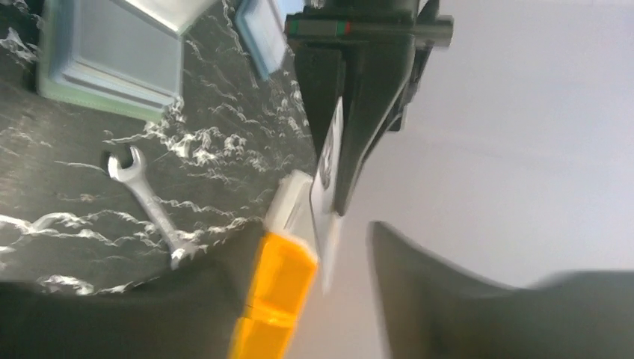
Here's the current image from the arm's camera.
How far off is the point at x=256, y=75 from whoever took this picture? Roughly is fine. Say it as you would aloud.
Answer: forty-five centimetres
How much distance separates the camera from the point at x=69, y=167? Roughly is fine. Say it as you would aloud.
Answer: twenty-five centimetres
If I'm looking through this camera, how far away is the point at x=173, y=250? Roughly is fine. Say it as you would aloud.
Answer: thirty-eight centimetres
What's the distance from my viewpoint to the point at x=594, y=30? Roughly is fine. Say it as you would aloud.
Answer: seventy-one centimetres
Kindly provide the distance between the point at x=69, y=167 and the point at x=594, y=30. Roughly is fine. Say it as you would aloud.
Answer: ninety-eight centimetres
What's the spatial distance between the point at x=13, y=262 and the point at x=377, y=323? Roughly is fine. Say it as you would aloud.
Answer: sixty-one centimetres
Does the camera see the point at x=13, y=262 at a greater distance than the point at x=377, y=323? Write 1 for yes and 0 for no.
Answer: 0
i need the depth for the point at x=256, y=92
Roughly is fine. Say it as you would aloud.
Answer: forty-six centimetres
